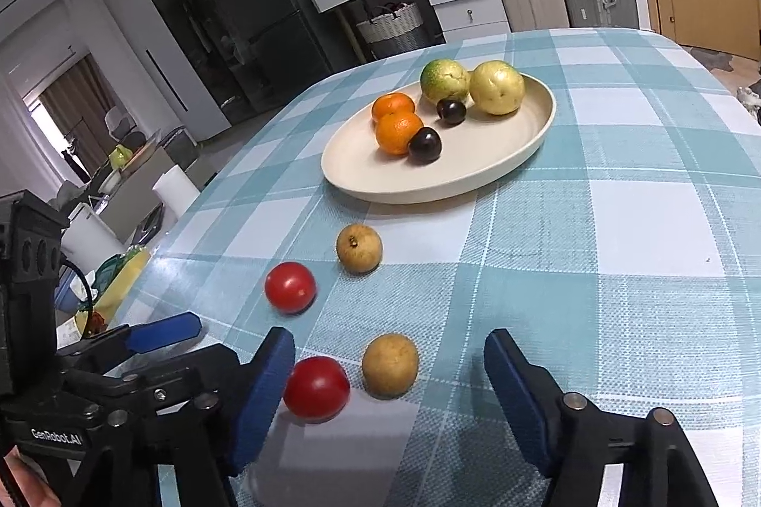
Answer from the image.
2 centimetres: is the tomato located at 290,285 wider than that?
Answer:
Yes.
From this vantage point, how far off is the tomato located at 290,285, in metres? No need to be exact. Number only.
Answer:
0.19
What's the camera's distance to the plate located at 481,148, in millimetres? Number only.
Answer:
242
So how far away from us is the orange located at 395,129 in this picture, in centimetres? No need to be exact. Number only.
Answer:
26
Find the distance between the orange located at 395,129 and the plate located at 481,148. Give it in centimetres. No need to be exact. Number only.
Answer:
7
